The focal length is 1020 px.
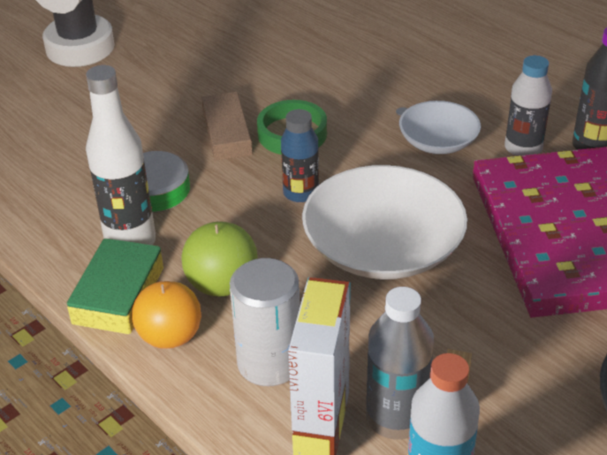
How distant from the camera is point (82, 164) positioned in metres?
1.312

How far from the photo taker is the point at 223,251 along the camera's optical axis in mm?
1081

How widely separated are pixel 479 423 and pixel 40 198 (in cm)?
60.7

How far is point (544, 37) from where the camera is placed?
4.972ft

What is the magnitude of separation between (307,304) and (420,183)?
362 mm

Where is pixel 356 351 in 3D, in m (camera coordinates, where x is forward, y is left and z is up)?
(1.067, -0.055, -0.128)

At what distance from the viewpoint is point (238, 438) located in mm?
987

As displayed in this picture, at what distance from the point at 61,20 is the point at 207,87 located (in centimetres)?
23.3

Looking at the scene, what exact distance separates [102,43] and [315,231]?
51.1 centimetres

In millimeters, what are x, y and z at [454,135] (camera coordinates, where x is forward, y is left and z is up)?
(1334, -196, 119)

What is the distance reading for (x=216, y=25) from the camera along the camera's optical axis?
5.131 ft

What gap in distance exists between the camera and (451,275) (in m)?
1.148

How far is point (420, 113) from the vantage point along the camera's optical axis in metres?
1.351

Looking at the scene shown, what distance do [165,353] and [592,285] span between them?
45.6 centimetres

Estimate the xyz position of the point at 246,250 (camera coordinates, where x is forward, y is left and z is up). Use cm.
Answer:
(109.3, 6.1, -2.5)

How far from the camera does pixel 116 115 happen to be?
107.2 cm

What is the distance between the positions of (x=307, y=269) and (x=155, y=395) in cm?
23.5

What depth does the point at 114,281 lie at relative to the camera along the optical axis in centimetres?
110.3
